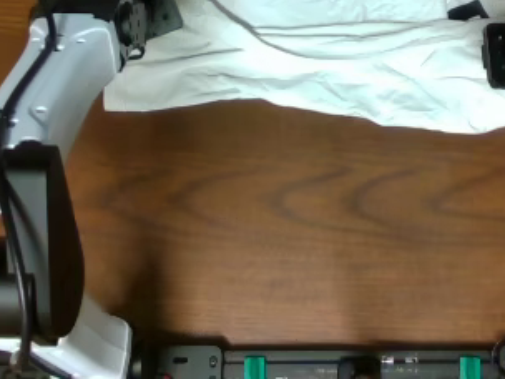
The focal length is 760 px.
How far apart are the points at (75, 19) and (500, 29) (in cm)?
43.1
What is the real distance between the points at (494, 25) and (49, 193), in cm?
50.6
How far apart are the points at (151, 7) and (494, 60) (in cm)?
36.7
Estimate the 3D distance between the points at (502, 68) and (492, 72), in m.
0.012
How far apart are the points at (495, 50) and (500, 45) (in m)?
0.008
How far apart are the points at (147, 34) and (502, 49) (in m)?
0.379
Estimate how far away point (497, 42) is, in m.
0.794
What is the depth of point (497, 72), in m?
0.788
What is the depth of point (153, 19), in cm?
81.8
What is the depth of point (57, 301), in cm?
46.8
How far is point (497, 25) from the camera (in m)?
0.798
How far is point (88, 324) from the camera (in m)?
0.603
